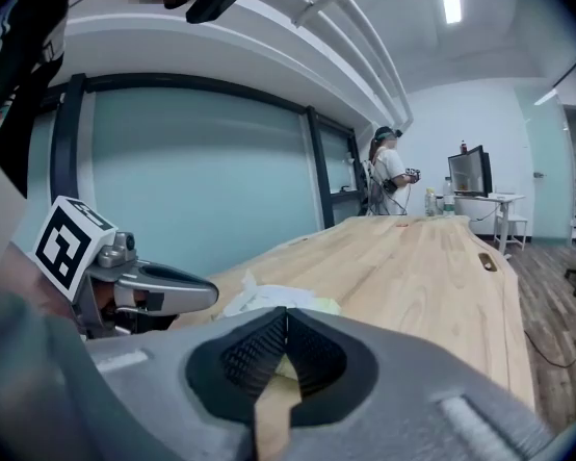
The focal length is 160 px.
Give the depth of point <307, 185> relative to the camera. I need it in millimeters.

It's roughly 1347 millimeters from the lens.

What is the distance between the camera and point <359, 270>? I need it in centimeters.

Around 37.0 centimeters.

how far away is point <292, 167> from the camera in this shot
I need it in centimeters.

122.6 centimeters, roughly.

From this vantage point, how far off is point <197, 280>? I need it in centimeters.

I'd estimate 17.2 centimeters.

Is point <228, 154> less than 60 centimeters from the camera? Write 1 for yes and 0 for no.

0

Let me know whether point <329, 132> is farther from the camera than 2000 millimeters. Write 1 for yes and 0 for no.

0

